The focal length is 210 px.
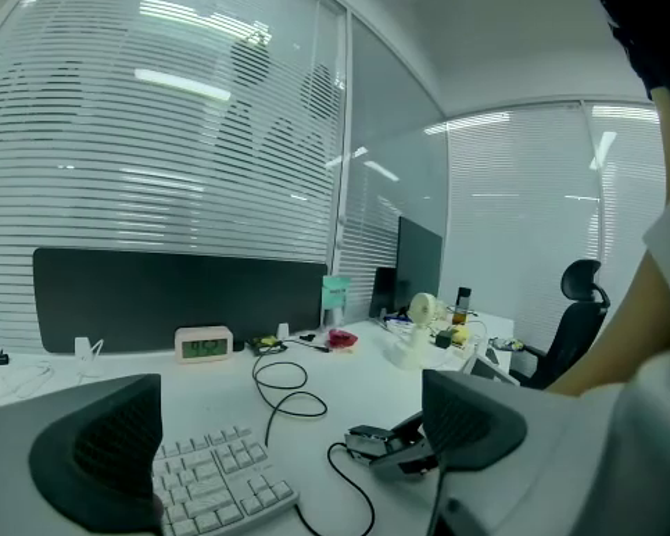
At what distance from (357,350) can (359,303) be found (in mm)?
330

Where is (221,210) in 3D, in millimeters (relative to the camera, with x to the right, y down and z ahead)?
(-311, -165, 518)

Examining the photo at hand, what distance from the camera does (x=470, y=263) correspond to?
65.08 inches

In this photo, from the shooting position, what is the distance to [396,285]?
87.1 cm

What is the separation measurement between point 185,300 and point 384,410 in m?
0.521

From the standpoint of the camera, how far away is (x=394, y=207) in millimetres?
1128

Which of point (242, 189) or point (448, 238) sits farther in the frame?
point (448, 238)

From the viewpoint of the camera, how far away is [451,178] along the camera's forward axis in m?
1.723

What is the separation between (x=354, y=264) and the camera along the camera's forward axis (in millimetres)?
921

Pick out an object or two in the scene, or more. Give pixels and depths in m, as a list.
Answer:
- mouse (379, 443): 0.253 m

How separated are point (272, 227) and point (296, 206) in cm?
11.8

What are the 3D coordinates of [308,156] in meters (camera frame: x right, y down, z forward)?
(-0.085, -0.405, 0.708)

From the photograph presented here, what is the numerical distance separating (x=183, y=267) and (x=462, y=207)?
1988 mm

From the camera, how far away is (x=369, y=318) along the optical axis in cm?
102.9

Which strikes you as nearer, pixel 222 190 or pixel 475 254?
pixel 222 190

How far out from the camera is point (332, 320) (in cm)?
78.4

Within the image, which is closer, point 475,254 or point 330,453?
point 330,453

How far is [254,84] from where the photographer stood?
52.6 cm
